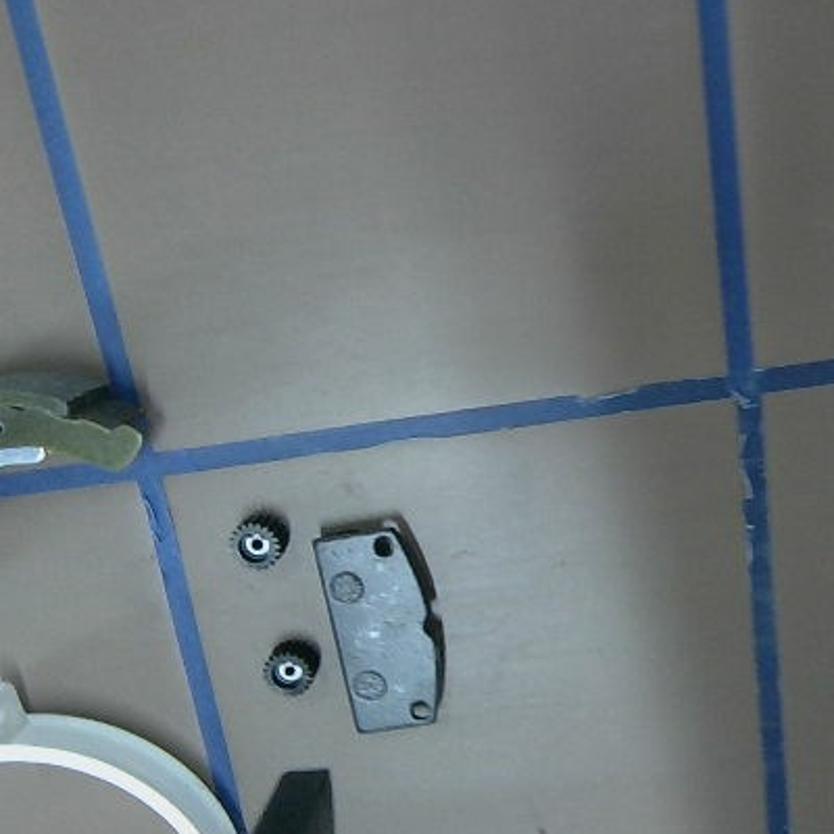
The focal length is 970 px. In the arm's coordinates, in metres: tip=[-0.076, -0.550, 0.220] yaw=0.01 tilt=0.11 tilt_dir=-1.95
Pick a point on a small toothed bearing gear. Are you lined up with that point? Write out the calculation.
Small toothed bearing gear: at (259, 541)
Where the gripper would land: (582, 466)
Offset right in the picture: about -0.130 m
Offset up in the picture: about -0.029 m
Picture right, in the arm's axes = (cos(yaw), sin(yaw)) = (cos(0.01), sin(0.01)) = (1.000, 0.010)
Picture up, in the arm's axes = (-sin(yaw), cos(yaw)) = (-0.010, 1.000)
Move = offset right * picture right + offset up * picture up = -0.130 * (1.000, 0.010) + (-0.029) * (-0.010, 1.000) = (-0.130, -0.030) m
Target = tip + move = (-0.076, -0.550) + (-0.130, -0.030) = (-0.206, -0.580) m
Length of the move = sqrt((-0.130)^2 + (-0.030)^2) = 0.133 m
Lined up (within 0.02 m)? 0.133 >= 0.02, so no
